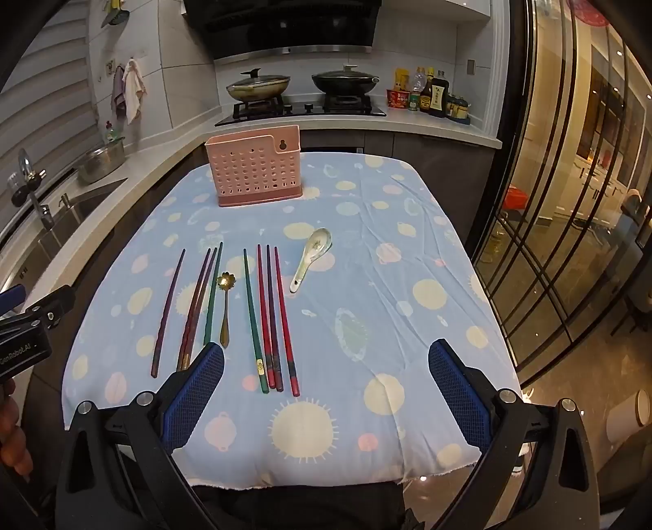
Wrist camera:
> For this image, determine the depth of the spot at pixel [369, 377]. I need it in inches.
Roughly 10.1 inches.
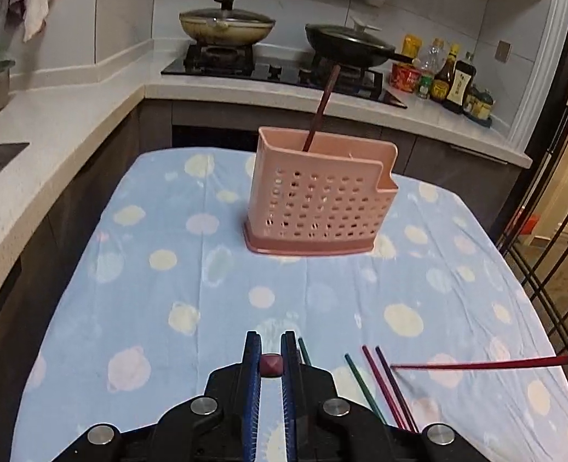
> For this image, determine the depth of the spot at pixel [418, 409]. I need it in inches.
Roughly 11.4 inches.
